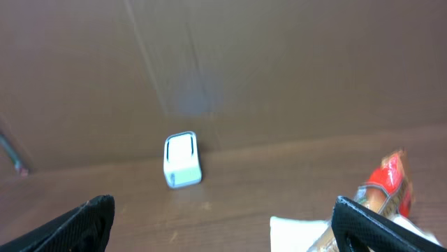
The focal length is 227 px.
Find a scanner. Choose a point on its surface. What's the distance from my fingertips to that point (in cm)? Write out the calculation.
Where the fingertips would meet: pixel (221, 207), depth: about 9.5 cm
Scanner: pixel (183, 160), depth: about 57.1 cm
Forward = object depth - fingertip depth = 57.1 - 9.5 = 47.6 cm
Right of the fingertips: about -9.6 cm
Down from the fingertips: about 5.5 cm
Total distance = sqrt(forward^2 + right^2 + down^2) = sqrt(47.6^2 + (-9.6)^2 + 5.5^2) = 48.9 cm
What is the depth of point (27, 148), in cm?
86.6
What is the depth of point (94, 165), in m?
0.827
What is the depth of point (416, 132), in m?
0.556
